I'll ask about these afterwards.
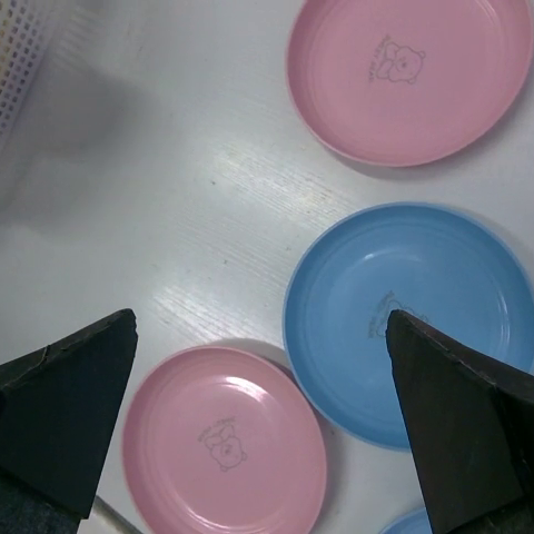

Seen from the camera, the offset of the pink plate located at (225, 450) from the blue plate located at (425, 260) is 17.3 cm left, 17.7 cm down and 4.3 cm forward.
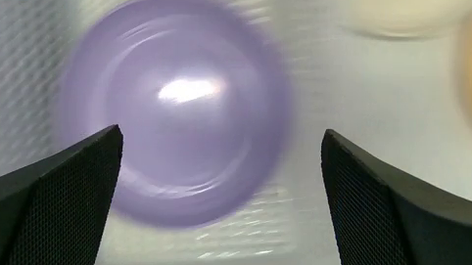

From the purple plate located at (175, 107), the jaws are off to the right as seen in the photo.
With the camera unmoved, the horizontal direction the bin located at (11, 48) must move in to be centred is right.
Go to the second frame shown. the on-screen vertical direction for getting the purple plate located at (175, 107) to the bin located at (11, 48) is up
